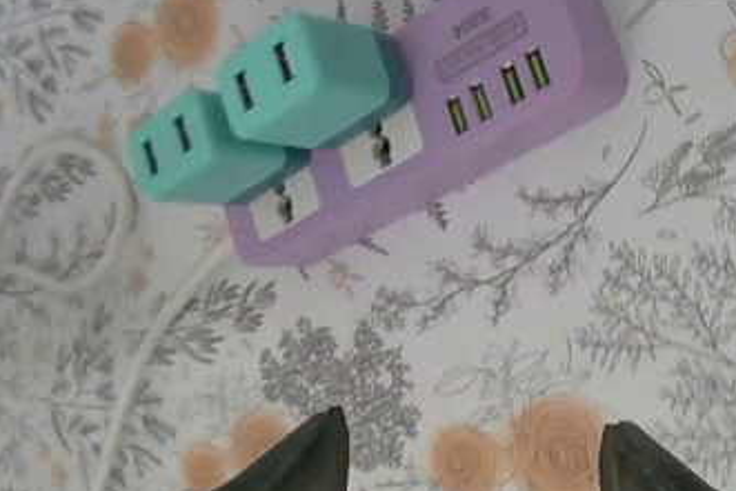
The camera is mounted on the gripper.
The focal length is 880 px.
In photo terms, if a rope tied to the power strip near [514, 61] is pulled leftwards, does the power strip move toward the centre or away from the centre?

toward the centre

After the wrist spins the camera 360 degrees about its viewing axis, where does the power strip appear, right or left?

right

